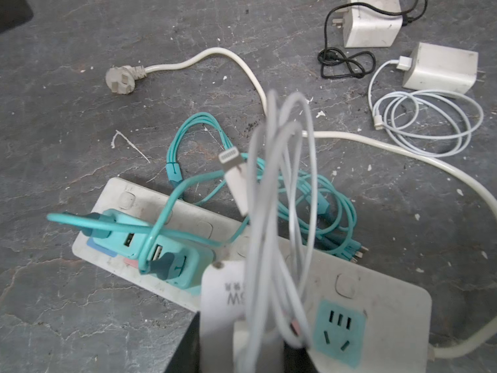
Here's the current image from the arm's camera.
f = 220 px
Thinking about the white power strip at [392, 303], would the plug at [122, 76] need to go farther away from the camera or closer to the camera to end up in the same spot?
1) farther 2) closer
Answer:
2
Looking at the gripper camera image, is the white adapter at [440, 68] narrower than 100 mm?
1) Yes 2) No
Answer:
1
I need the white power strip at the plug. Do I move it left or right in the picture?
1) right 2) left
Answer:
2
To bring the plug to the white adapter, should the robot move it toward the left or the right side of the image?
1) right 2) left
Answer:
1
